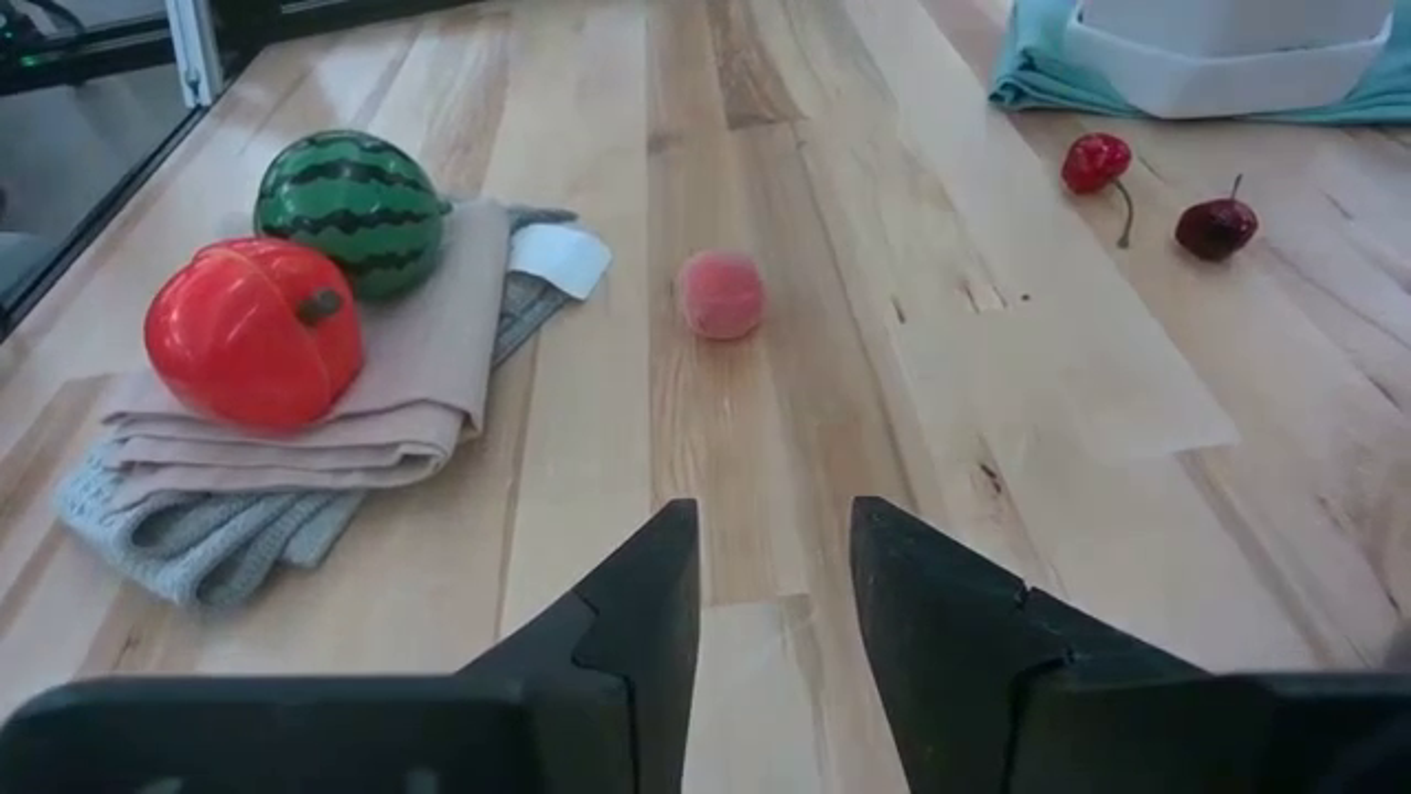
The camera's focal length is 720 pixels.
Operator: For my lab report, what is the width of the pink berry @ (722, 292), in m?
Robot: roughly 0.031 m
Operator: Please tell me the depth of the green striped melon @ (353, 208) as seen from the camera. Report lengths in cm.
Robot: roughly 23.6 cm
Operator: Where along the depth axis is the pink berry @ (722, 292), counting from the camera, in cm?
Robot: roughly 25.0 cm
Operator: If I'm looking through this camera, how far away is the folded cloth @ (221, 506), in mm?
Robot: roughly 222 mm
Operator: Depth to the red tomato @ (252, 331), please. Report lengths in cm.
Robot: roughly 20.3 cm
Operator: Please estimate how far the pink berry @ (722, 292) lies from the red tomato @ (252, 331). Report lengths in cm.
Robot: roughly 14.4 cm
